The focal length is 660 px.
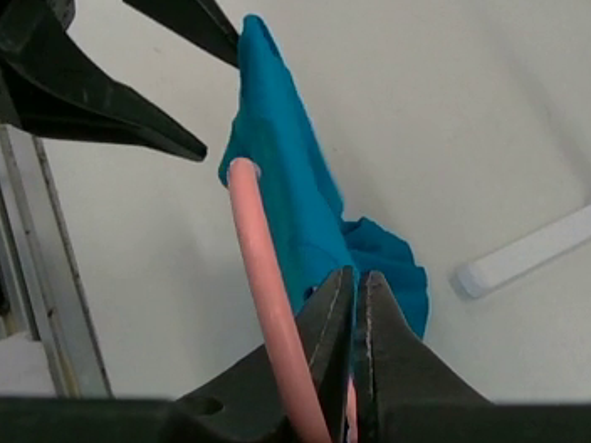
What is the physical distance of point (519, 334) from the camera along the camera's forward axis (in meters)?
0.589

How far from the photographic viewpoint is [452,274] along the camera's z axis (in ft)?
2.018

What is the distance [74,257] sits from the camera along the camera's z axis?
24.99 inches

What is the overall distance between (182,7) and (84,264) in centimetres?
38.1

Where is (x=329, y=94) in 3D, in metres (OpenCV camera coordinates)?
(0.038, -0.135, 0.702)

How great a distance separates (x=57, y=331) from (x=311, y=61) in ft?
1.211

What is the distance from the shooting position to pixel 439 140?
2.215ft

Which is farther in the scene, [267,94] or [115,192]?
[115,192]

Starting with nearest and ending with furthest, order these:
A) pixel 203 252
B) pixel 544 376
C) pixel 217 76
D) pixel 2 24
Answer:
pixel 2 24 < pixel 544 376 < pixel 203 252 < pixel 217 76

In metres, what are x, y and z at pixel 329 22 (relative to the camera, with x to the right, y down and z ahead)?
(0.040, -0.225, 0.741)

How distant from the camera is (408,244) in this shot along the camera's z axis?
2.063 ft

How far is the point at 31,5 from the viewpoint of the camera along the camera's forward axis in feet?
0.753

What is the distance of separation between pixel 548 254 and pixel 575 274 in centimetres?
3.9

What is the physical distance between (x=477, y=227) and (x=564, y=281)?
9.9 cm

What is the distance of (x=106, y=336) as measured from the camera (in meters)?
0.602

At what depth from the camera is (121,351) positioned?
596 mm

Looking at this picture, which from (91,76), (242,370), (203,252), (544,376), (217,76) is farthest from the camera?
(217,76)

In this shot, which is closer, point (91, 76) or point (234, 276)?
point (91, 76)

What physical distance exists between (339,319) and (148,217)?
1.836 ft

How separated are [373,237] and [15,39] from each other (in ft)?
1.308

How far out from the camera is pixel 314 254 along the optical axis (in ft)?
0.766

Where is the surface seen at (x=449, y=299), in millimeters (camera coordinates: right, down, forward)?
(144, 73, 605)

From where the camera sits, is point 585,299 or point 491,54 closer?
point 585,299
